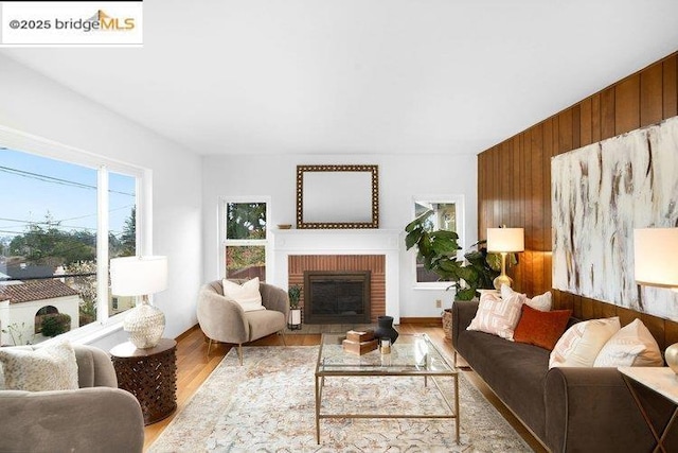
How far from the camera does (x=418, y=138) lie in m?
4.37

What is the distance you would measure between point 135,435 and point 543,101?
3682mm

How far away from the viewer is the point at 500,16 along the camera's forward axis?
1.83 metres

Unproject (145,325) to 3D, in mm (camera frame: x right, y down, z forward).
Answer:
(-1448, 738, 2695)

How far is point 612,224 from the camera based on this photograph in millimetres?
2705

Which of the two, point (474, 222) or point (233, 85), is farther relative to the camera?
point (474, 222)

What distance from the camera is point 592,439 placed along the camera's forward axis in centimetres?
181

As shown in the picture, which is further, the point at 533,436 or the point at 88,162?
the point at 88,162

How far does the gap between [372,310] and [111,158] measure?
12.2 ft

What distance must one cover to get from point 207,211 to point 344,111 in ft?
9.85

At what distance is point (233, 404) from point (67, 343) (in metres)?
1.35

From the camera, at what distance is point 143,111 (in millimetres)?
3357

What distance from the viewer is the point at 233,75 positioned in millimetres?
2537

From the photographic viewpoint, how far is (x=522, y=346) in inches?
114

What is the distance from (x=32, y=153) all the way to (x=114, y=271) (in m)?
1.06

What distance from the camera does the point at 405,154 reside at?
208 inches

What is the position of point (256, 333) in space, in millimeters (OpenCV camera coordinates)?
(-888, 1158, 3895)

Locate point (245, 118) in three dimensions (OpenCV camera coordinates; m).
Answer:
(-0.92, -1.06, 3.53)

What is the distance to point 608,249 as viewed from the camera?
275 cm

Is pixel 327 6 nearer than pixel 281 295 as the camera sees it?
Yes

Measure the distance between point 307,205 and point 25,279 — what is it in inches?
130

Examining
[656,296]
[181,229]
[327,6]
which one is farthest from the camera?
[181,229]

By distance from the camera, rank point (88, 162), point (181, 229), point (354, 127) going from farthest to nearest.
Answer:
point (181, 229)
point (354, 127)
point (88, 162)
